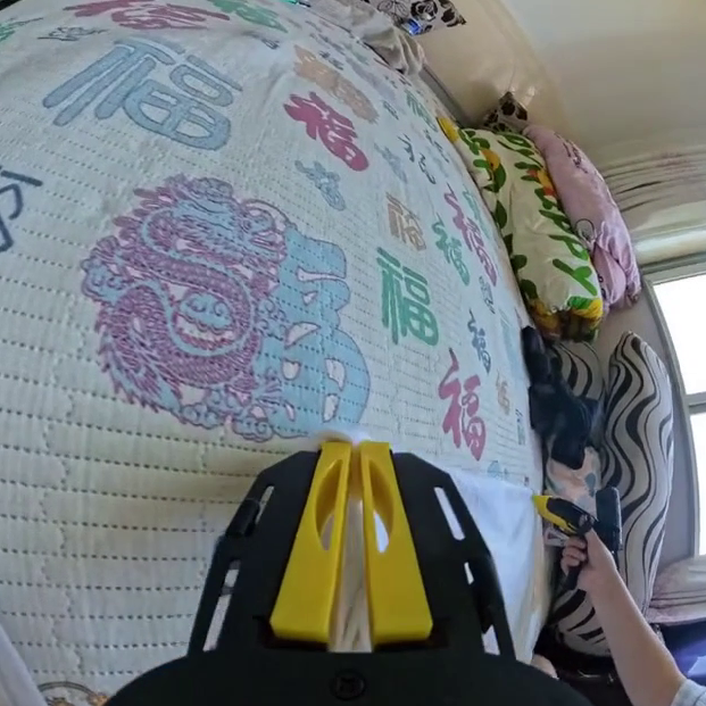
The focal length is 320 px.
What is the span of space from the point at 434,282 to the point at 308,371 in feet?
0.935

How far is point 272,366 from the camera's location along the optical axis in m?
0.209

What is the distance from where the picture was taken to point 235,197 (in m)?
0.236

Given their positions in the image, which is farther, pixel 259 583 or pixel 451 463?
pixel 451 463

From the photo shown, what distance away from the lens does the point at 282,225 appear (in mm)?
263

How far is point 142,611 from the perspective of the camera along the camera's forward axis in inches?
3.96

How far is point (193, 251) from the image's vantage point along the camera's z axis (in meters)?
0.194

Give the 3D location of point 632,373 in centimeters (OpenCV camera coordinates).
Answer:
(103.5, 0.7, 93.0)

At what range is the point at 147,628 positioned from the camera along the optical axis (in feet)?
0.319

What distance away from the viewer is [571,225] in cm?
113.9

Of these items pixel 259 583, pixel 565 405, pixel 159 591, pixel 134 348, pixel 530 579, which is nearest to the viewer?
pixel 259 583

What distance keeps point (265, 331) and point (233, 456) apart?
87mm

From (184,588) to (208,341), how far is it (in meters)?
0.139

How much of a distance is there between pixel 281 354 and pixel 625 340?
4.690 ft

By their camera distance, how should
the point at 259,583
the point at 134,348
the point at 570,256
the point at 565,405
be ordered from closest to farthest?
the point at 259,583 → the point at 134,348 → the point at 565,405 → the point at 570,256

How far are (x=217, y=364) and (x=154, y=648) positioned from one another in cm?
16.2

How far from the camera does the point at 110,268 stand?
5.94 inches

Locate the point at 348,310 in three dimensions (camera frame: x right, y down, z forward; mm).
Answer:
(-4, -38, 287)

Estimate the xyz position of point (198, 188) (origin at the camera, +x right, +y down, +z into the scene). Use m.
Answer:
(-0.112, -0.128, 0.213)

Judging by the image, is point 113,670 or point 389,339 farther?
point 389,339

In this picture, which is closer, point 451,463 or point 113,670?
point 113,670

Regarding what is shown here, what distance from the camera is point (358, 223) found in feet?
1.164

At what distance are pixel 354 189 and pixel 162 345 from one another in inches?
12.17
